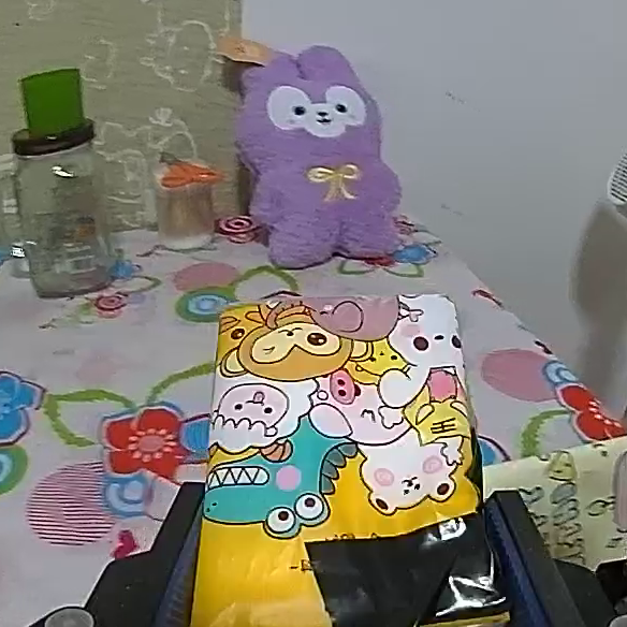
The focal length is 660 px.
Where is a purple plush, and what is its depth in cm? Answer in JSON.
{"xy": [317, 180], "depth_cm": 56.2}
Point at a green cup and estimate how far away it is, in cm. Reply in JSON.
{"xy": [54, 100], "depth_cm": 46.6}
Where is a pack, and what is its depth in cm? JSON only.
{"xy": [343, 469], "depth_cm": 11.2}
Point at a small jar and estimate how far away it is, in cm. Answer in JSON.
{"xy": [183, 207], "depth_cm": 59.2}
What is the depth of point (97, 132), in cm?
61.2
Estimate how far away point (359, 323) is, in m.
0.136
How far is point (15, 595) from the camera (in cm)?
27.4
